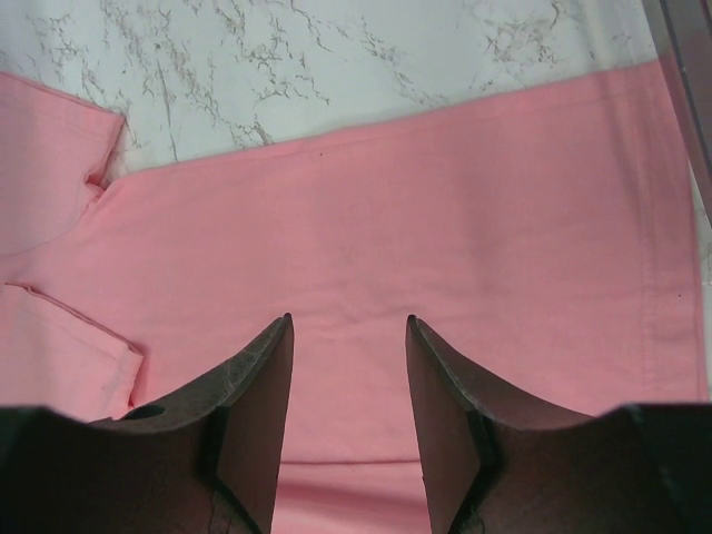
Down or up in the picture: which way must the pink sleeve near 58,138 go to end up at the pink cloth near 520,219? down
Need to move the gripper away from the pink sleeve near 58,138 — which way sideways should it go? right
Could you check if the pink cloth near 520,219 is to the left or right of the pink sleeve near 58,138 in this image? right
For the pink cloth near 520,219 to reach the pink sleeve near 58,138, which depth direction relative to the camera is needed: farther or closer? farther
